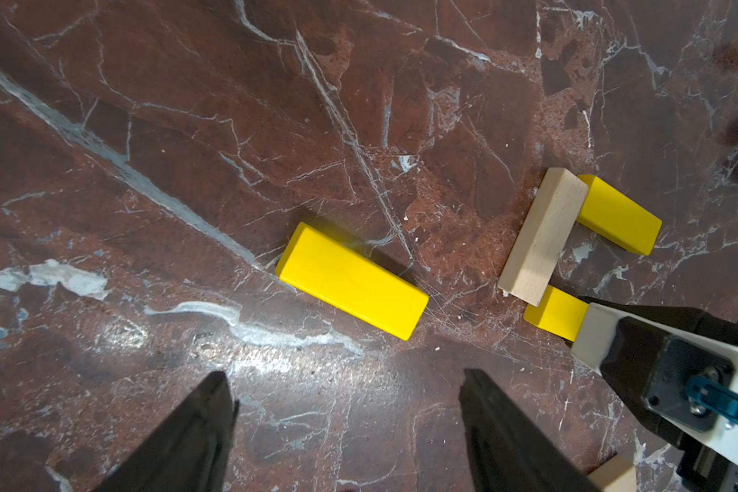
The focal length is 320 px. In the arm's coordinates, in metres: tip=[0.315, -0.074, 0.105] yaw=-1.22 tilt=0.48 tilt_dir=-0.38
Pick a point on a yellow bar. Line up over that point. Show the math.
Yellow bar: pixel (321, 268)
Spot straight below the gripper: (297, 290)
Gap right in the picture ~ 0.013 m
Gap up in the picture ~ 0.010 m
Picture right, in the arm's axes = (cos(yaw), sin(yaw)) = (cos(-1.22), sin(-1.22)) = (0.344, -0.939)
Picture up, in the arm's axes = (-sin(yaw), cos(yaw)) = (0.939, 0.344)
Move = gap right * picture right + gap up * picture up = 0.013 * (0.344, -0.939) + 0.010 * (0.939, 0.344) = (0.014, -0.009) m
Target = tip + move = (0.315, -0.074) + (0.014, -0.009) = (0.329, -0.083) m
Distance to move = sqrt(0.014**2 + (-0.009)**2) = 0.017 m
Already lined up (within 0.02 m)? 0.017 < 0.02, so yes
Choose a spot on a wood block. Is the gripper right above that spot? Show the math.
Wood block: pixel (555, 209)
Spot straight below the gripper: (297, 290)
Gap right in the picture ~ 0.180 m
Gap up in the picture ~ 0.033 m
Picture right, in the arm's axes = (cos(yaw), sin(yaw)) = (cos(-1.22), sin(-1.22)) = (0.344, -0.939)
Picture up, in the arm's axes = (-sin(yaw), cos(yaw)) = (0.939, 0.344)
Move = gap right * picture right + gap up * picture up = 0.180 * (0.344, -0.939) + 0.033 * (0.939, 0.344) = (0.093, -0.158) m
Target = tip + move = (0.315, -0.074) + (0.093, -0.158) = (0.408, -0.232) m
Distance to move = sqrt(0.093**2 + (-0.158)**2) = 0.183 m
Lined up (within 0.02 m)? 0.183 >= 0.02, so no
